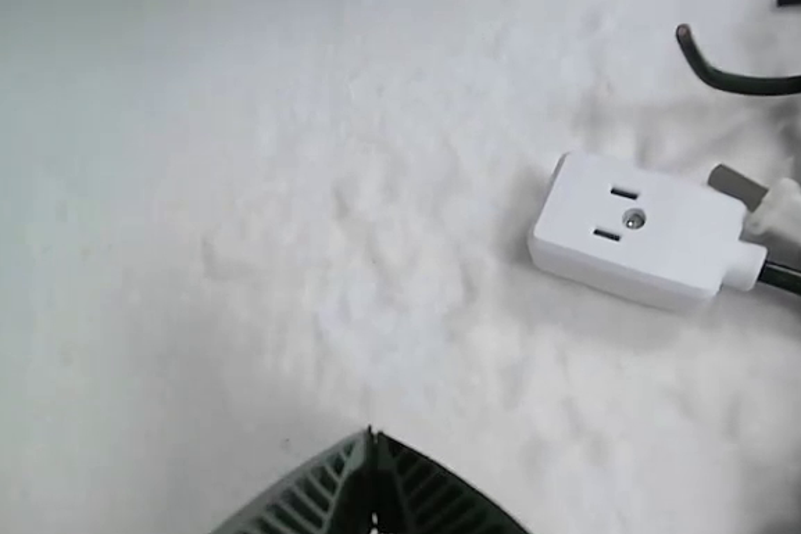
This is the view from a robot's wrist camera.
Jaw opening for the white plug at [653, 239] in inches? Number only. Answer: 1.3
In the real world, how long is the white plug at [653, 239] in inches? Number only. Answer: 2.2
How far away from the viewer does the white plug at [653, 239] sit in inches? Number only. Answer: 6.3
